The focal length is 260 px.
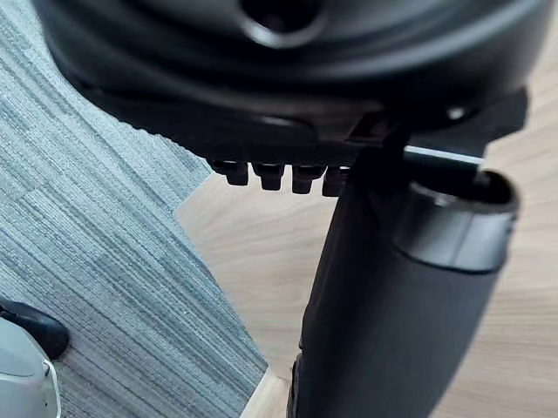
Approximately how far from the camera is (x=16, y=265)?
41.7 centimetres

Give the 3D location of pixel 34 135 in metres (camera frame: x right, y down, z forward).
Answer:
(-0.468, -0.157, 0.467)

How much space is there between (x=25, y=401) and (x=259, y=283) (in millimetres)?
295

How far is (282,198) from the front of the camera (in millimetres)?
305

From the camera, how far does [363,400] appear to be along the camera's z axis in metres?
0.051

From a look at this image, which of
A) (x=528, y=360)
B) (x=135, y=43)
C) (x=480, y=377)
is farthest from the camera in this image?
(x=480, y=377)

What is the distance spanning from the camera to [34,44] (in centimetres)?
49.3

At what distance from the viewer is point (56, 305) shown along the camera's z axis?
1.435 feet

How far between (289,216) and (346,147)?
258 mm

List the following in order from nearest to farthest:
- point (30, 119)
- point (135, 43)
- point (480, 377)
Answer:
point (135, 43) → point (480, 377) → point (30, 119)

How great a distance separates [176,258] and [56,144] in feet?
1.014

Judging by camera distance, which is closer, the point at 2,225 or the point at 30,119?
the point at 2,225

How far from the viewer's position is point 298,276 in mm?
362

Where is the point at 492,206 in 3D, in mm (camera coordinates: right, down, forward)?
(31, -2, 39)

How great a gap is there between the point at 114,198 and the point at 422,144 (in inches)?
24.15

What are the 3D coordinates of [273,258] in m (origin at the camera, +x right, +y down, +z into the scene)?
(-0.025, 0.055, 0.381)

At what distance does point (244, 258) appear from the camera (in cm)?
43.7

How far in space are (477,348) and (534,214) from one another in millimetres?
141

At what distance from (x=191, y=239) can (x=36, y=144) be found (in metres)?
0.321

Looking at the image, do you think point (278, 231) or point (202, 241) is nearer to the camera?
point (278, 231)

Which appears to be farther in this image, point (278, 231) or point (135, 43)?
point (278, 231)

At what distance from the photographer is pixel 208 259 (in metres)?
0.534

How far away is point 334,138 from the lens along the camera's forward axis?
52 millimetres
